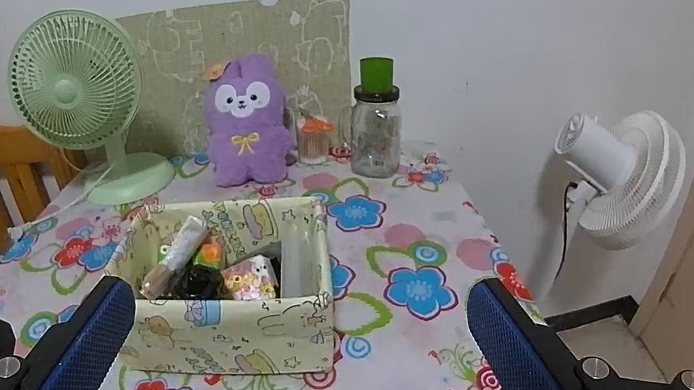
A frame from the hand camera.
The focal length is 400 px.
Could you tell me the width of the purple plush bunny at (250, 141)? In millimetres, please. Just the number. 122
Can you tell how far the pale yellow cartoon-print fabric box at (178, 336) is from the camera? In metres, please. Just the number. 0.289
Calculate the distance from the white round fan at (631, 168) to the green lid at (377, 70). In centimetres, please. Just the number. 51.9
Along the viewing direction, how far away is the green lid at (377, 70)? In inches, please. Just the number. 22.8
